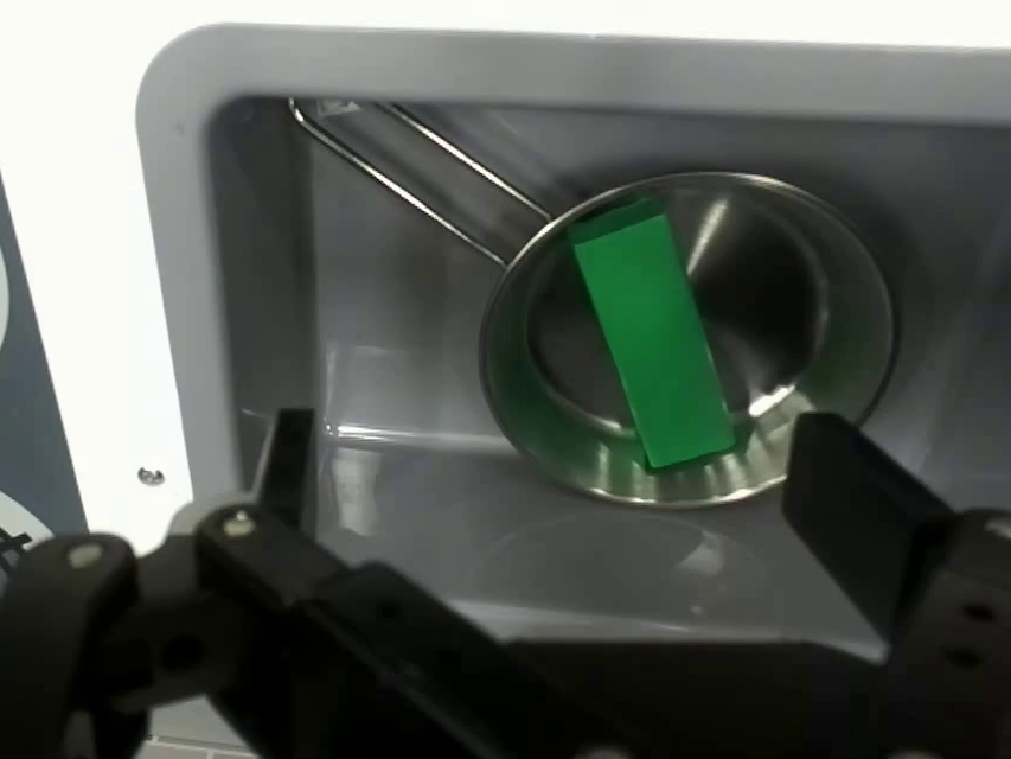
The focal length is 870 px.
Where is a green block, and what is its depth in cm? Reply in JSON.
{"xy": [654, 338], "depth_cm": 27.1}
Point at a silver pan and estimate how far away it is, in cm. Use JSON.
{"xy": [769, 297], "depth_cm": 27.1}
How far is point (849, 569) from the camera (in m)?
0.14
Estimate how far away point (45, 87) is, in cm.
19.6
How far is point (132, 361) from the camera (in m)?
0.24
